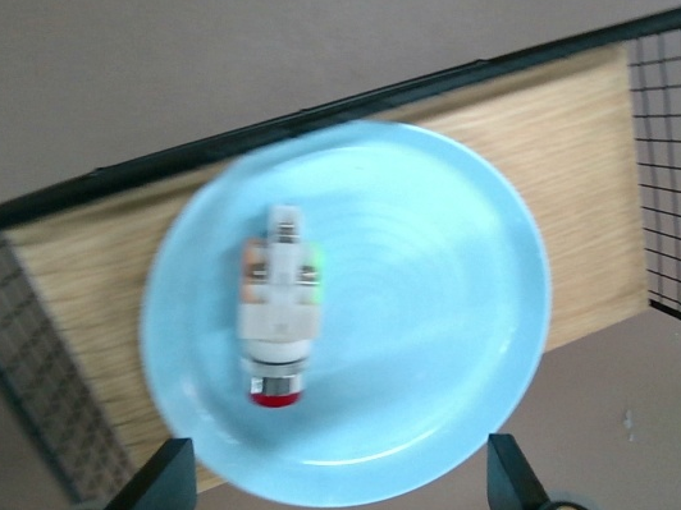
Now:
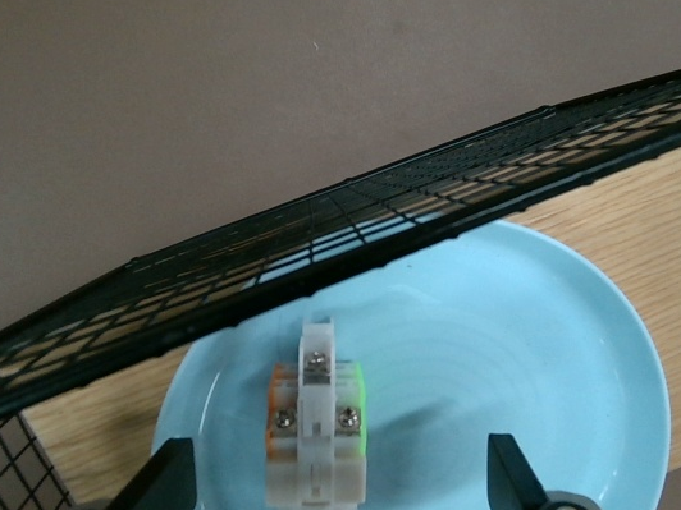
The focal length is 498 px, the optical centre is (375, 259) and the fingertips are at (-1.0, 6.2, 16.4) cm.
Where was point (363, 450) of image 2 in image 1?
[319, 300]
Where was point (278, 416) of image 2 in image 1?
[251, 269]
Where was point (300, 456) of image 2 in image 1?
[270, 299]
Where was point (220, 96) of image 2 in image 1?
[187, 20]
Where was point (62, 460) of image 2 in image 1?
[60, 313]
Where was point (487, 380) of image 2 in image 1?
[415, 264]
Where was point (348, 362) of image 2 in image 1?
[307, 241]
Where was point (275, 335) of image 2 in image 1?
[248, 217]
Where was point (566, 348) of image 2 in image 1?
[477, 244]
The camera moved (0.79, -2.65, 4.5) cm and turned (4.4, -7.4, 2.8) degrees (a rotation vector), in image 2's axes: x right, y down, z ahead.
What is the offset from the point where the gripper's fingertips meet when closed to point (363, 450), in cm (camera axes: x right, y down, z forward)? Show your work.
Same point in image 1: (319, 300)
Lens distortion: small
Without the rotation = (319, 300) rotated by (-4.4, 7.4, -2.8) degrees = (386, 340)
Parallax in y = 340 - 450 = -110 px
Pixels from centre = 340 - 259 = 81 px
Depth = (focal length · move down - pixels from centre · move ahead) / parallax = (498 · (-2.65) - 81 · 4.5) / (-110) = (-1319.7 - 364.5) / (-110) = -1684.2 / (-110) = 15.3 cm
Right of the camera = (x - centre x) · depth / focal length = (363 - 375) · 15.3 / 498 = -0.4 cm
Down from the camera = (y - centre y) · depth / focal length = (450 - 259) · 15.3 / 498 = 5.9 cm
From the fingertips = (right, down, depth) - fingertips = (-0.4, 5.9, 15.3) - (-1.0, 6.2, 16.4) = (0.6, -0.3, -1.1) cm
Between the fingers? yes
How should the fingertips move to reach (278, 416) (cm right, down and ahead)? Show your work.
Same point in image 1: (251, 269)
Lens distortion: small
Without the rotation = (251, 269) rotated by (-4.4, 7.4, -2.8) degrees = (319, 311)
Parallax in y = 311 - 416 = -105 px
Pixels from centre = 311 - 259 = 52 px
Depth = (focal length · move down - pixels from centre · move ahead) / parallax = (498 · (-2.65) - 52 · 4.5) / (-105) = (-1319.7 - 234) / (-105) = -1553.7 / (-105) = 14.8 cm
Right of the camera = (x - centre x) · depth / focal length = (278 - 375) · 14.8 / 498 = -2.9 cm
Down from the camera = (y - centre y) · depth / focal length = (416 - 259) · 14.8 / 498 = 4.7 cm
From the fingertips = (right, down, depth) - fingertips = (-2.9, 4.7, 14.8) - (-1.0, 6.2, 16.4) = (-1.9, -1.5, -1.6) cm
Between the fingers? maybe
